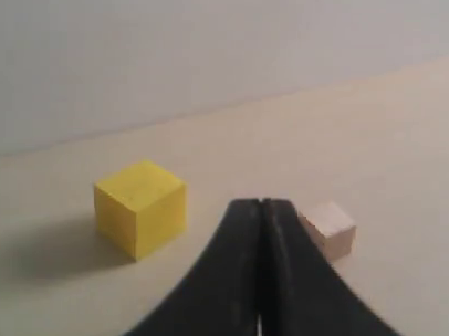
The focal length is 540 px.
Gust hitting the yellow cube seen at (141, 201) on its centre-facing side: would it move right or left in the photo?

left

The wood cube seen at (330, 227) would vanish from the frame earliest under a pan in which direction, left or right?

left

Is the x-value of the wood cube seen at (330, 227) larger than that of the yellow cube seen at (141, 201) in the image?

yes

